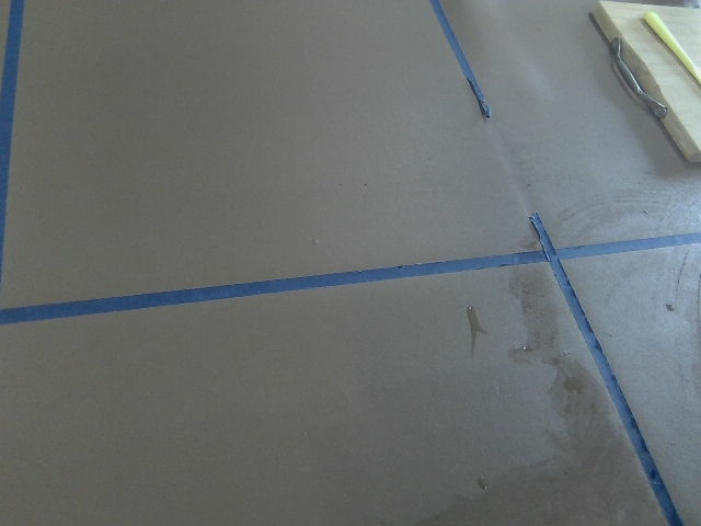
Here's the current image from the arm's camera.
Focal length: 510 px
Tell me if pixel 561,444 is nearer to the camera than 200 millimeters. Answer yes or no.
No
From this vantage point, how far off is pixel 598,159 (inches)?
Close to 19.4 inches.
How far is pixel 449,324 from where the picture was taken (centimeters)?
36.9 centimeters, roughly.
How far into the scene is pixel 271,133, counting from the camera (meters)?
About 0.419 meters.
